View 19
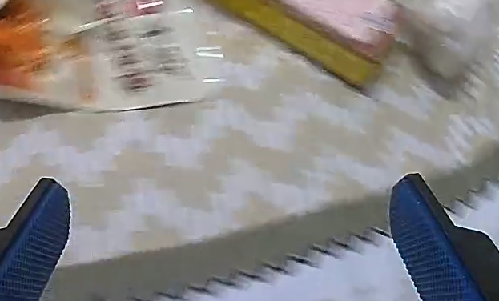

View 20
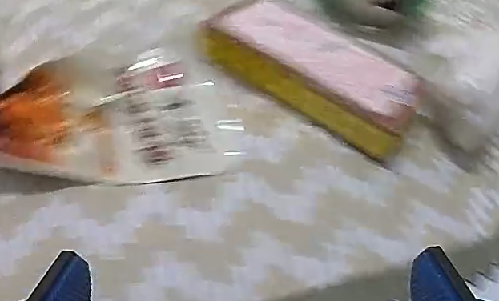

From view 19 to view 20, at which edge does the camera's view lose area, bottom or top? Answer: Bottom
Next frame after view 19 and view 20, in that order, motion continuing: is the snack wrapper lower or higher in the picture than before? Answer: Lower
